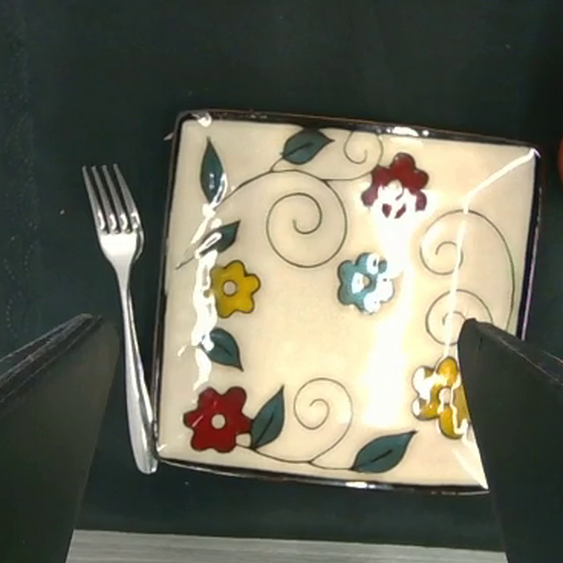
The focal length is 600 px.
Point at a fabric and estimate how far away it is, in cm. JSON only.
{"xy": [118, 37], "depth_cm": 34.4}
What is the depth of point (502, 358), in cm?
11.9
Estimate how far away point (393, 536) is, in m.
0.377
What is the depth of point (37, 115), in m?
0.350
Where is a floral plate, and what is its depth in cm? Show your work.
Position in the image: (335, 245)
Opposite edges: (163, 284), (524, 319)
Span in the image = √((524 - 163)² + (319 - 284)²) = 363 px
Actual span ≈ 21.2 cm
Depth = focal length · actual span / span in the image = 600 · 21.2 / 363 = 35.0 cm
